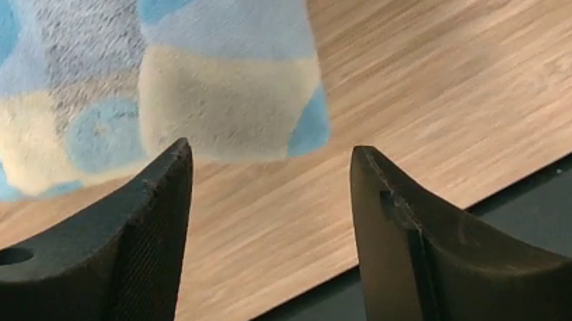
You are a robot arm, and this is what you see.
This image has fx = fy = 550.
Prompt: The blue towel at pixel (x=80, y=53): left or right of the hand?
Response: Left.

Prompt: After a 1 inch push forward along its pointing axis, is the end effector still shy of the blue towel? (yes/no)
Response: Yes.

